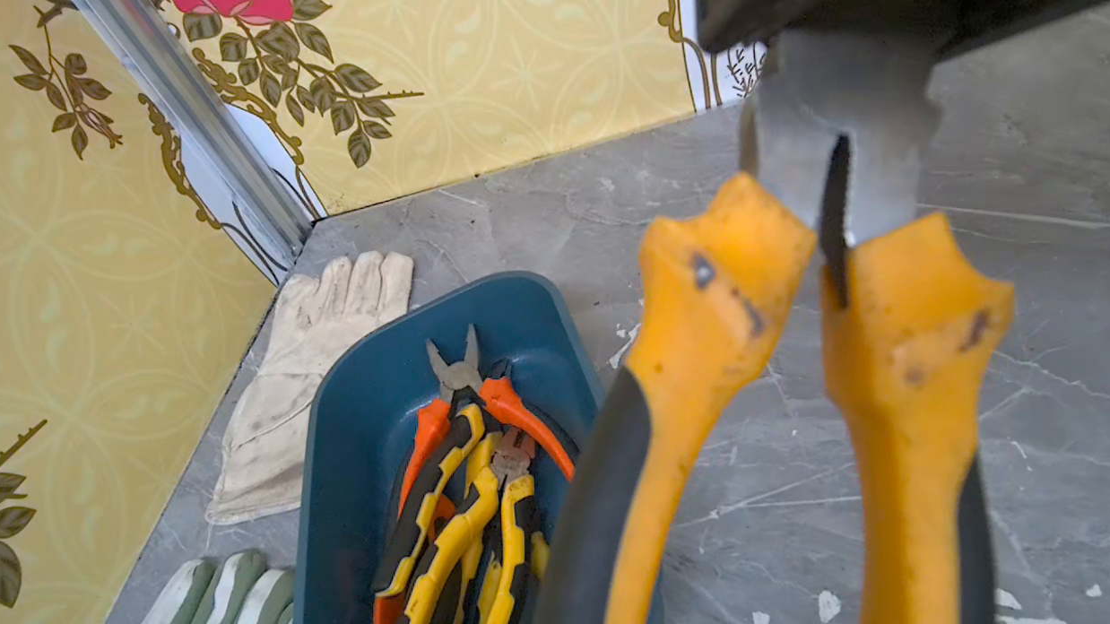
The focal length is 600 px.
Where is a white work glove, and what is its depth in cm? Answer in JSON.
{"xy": [325, 315], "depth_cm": 53.4}
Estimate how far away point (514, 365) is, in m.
0.417
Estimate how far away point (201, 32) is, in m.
0.569
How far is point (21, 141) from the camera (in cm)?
45.4
